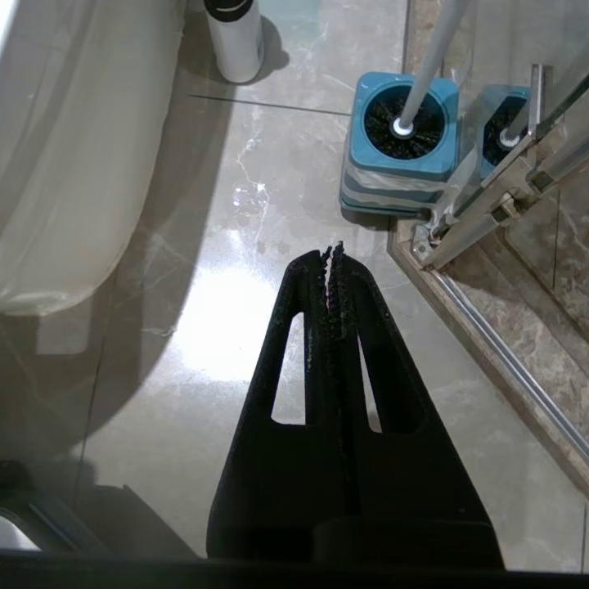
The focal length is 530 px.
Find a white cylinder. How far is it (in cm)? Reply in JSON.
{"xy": [233, 37], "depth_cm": 60.3}
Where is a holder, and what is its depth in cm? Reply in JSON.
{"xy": [398, 155], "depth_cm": 51.2}
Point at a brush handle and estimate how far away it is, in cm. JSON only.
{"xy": [430, 56], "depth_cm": 40.1}
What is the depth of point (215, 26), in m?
0.591
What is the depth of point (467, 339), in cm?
61.5
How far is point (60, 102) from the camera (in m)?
0.377
